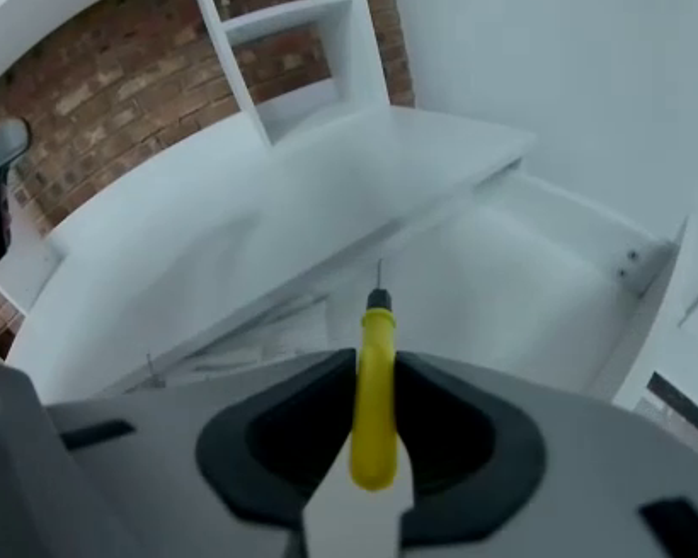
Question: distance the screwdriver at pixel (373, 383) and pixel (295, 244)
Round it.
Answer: 0.17 metres

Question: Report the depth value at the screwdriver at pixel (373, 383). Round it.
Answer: 0.10 metres

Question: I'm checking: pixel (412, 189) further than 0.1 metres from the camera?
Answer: yes

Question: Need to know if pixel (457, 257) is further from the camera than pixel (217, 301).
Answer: yes

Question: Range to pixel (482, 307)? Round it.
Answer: 0.28 metres

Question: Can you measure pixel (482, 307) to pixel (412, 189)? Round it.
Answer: 0.16 metres

